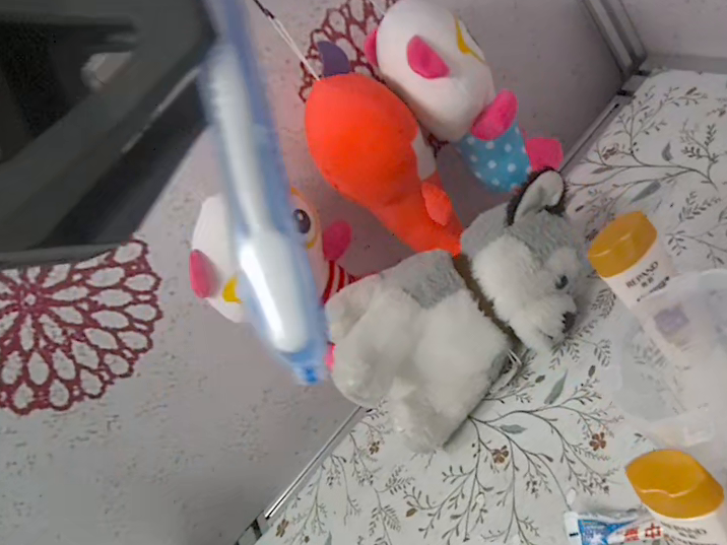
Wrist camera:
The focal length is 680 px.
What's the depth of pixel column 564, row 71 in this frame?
77.7 centimetres
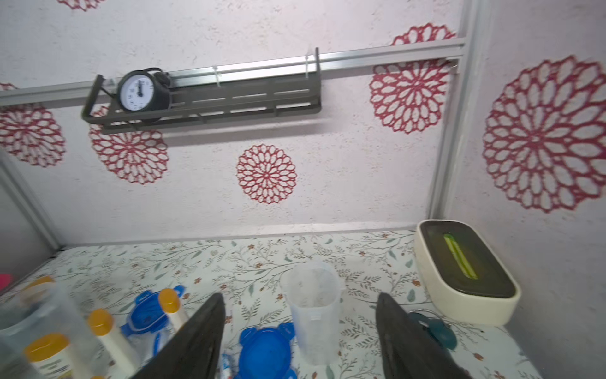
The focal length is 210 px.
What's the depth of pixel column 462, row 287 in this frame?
35.3 centimetres
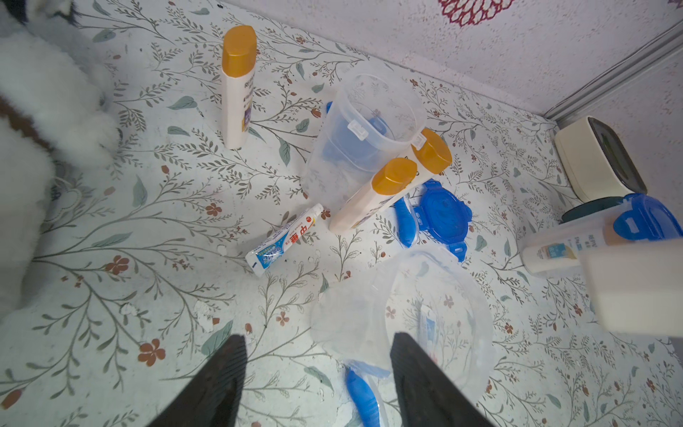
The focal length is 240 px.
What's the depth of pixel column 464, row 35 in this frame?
47.7 centimetres
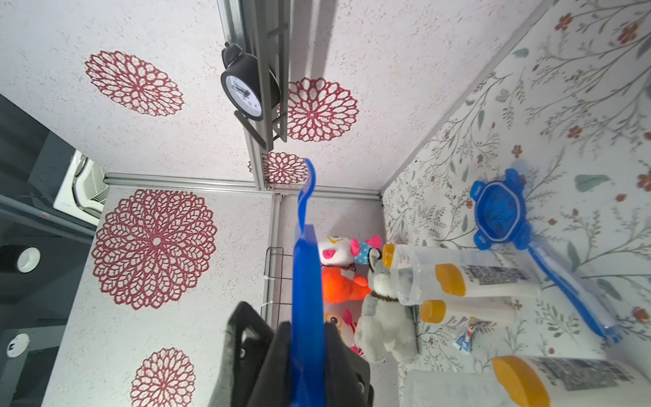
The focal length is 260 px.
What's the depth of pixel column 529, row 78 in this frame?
36.7 centimetres
